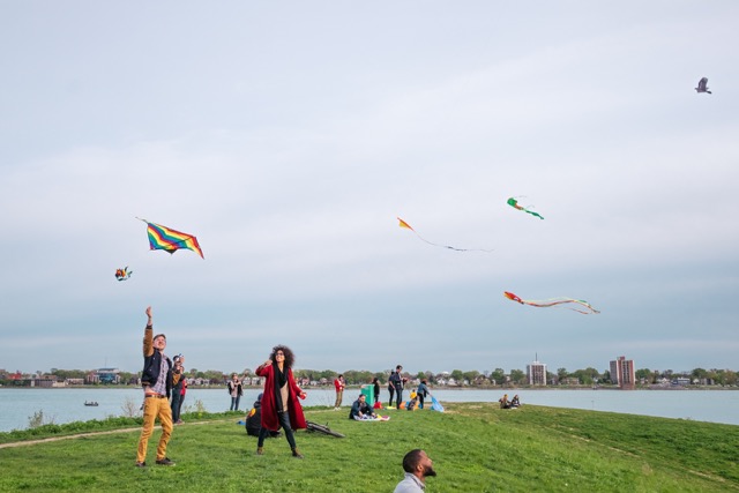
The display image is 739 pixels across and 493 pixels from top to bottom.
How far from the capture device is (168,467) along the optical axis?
13.9 m

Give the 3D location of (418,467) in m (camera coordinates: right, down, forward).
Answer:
(0.51, 2.27, 7.00)

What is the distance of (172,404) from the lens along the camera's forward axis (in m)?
25.2

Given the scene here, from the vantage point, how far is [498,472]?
1791 cm

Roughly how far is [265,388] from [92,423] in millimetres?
12640

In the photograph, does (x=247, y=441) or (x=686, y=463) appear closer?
(x=247, y=441)

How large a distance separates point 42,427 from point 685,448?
26182 mm

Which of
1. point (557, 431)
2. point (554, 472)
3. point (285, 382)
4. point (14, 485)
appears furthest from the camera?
point (557, 431)

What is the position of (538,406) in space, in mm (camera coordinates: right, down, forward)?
(10406, 9874, 41781)

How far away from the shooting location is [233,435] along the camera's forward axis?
61.0 feet

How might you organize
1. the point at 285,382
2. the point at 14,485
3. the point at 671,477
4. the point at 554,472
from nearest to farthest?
the point at 14,485
the point at 285,382
the point at 554,472
the point at 671,477

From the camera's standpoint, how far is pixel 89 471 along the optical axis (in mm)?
13500

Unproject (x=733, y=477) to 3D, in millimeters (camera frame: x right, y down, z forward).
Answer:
(14114, 8947, 26312)

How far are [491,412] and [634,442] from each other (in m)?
7.76

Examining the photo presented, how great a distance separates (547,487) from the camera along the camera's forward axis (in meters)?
17.6

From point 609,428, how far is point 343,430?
57.8 ft

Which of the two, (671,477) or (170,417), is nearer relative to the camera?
(170,417)

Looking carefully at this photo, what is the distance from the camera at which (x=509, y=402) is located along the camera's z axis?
132 ft

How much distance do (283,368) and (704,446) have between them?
23710mm

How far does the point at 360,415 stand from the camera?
25719mm

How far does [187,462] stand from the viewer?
14.5 meters

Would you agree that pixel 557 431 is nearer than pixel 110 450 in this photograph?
No

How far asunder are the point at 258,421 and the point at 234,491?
6.23m
